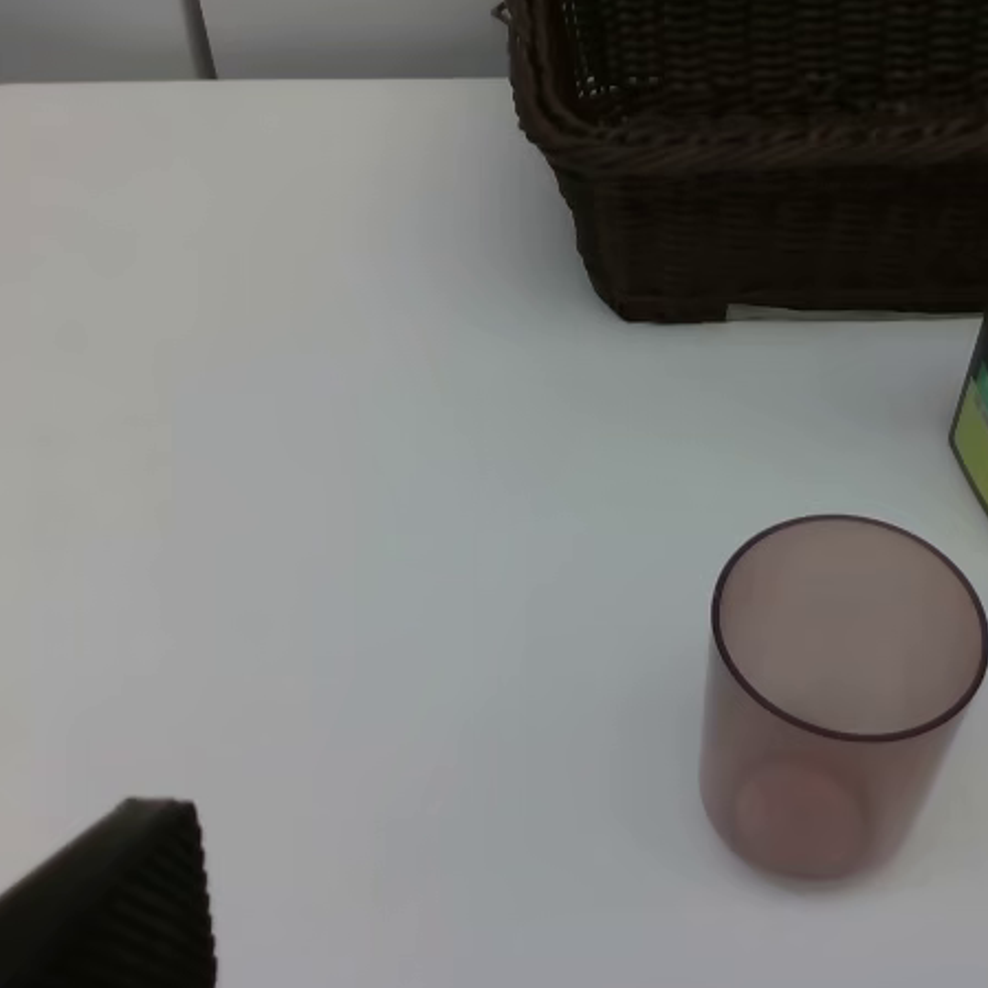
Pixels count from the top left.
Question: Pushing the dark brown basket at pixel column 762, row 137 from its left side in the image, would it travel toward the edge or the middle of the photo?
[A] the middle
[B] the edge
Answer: [B] the edge

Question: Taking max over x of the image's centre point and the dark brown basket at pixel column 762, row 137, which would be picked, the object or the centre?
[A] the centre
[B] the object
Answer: [B] the object

